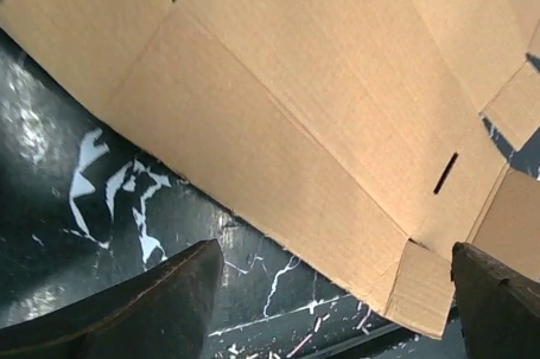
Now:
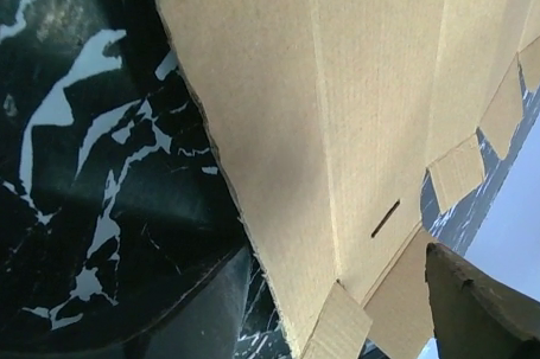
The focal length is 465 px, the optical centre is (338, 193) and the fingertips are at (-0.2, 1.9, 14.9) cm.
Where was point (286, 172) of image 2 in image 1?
[268, 170]
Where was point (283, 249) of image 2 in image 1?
[297, 226]
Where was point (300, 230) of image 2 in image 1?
[316, 208]
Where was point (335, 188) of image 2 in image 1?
[352, 165]
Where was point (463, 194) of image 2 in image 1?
[537, 124]
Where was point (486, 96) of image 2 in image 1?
[518, 22]
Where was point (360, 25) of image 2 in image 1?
[294, 40]
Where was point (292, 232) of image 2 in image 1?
[304, 212]
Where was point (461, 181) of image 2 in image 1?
[528, 113]
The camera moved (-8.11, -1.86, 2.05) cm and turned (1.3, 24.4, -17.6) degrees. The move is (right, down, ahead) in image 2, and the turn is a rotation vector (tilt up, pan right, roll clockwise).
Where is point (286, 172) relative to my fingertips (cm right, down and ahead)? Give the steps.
Same point in image 1: (268, 170)
Lens distortion: small
With the camera's turn undone = (268, 170) rotated by (-1.3, -24.4, 17.6) degrees = (52, 120)
Disparity in x = 52 - 286 = -234 px
Pixels from centre = 52 - 338 = -286 px
Depth = (focal length * move right - pixels from centre * move ahead) / disparity = (465 * (-8.11) - (-286) * 2.05) / (-234) = (-3771.15 - (-586.3)) / (-234) = -3184.85 / (-234) = 13.6 cm
Right of the camera = (x - centre x) * depth / focal length = (286 - 338) * 13.6 / 465 = -1.5 cm
Down from the camera = (y - centre y) * depth / focal length = (172 - 193) * 13.6 / 465 = -0.6 cm
Offset = (right, down, depth) - fingertips = (-1.5, -0.6, 13.6) - (-0.2, 1.9, 14.9) = (-1.3, -2.5, -1.3) cm
Would closing now pinch that exact spot? no
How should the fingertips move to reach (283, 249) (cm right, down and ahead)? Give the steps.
Same point in image 1: (297, 226)
Lens distortion: small
With the camera's turn undone = (297, 226) rotated by (-1.3, -24.4, 17.6) degrees = (67, 193)
Disparity in x = 67 - 283 = -216 px
Pixels from centre = 67 - 338 = -271 px
Depth = (focal length * move right - pixels from centre * move ahead) / disparity = (465 * (-8.11) - (-271) * 2.05) / (-216) = (-3771.15 - (-555.55)) / (-216) = -3215.6 / (-216) = 14.9 cm
Right of the camera = (x - centre x) * depth / focal length = (283 - 338) * 14.9 / 465 = -1.8 cm
Down from the camera = (y - centre y) * depth / focal length = (249 - 193) * 14.9 / 465 = 1.8 cm
Offset = (right, down, depth) - fingertips = (-1.8, 1.8, 14.9) - (-0.2, 1.9, 14.9) = (-1.6, -0.1, 0.0) cm
Would closing now pinch that exact spot? yes
